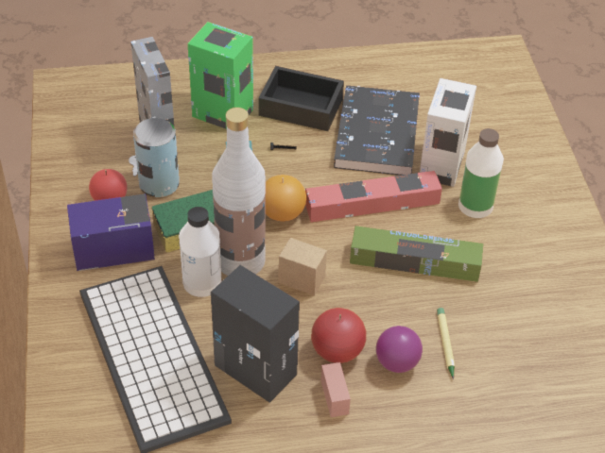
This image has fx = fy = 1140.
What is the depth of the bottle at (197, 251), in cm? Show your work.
Real size: about 5.6 cm
Opposite edges: (181, 252), (219, 251)
Size in pixels = sqrt((219 - 181)^2 + (252 - 251)^2) = 38 px
Depth = focal length * real size / size in pixels = 1140 * 5.6 / 38 = 168.0 cm
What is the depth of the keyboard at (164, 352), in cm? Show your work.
Real size: about 12.8 cm
Opposite edges: (111, 373), (195, 341)
Size in pixels = sqrt((195 - 111)^2 + (373 - 341)^2) = 90 px
Depth = focal length * real size / size in pixels = 1140 * 12.8 / 90 = 162.1 cm
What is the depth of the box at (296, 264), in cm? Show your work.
Real size: about 7.7 cm
Opposite edges: (279, 258), (325, 274)
Size in pixels = sqrt((325 - 279)^2 + (274 - 258)^2) = 49 px
Depth = focal length * real size / size in pixels = 1140 * 7.7 / 49 = 179.1 cm
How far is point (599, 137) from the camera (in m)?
2.90
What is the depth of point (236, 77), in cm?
189.5
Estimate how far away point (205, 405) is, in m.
1.57
